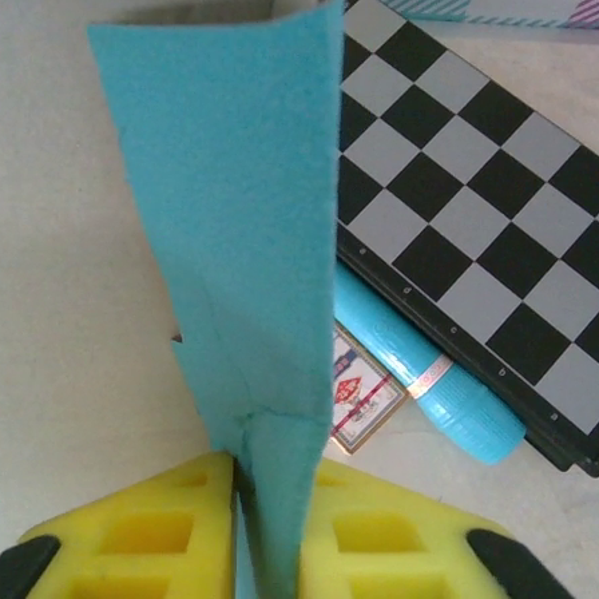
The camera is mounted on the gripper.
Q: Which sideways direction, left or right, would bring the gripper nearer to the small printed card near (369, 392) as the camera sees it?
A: right
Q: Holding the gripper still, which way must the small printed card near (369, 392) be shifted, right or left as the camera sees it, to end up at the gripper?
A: left
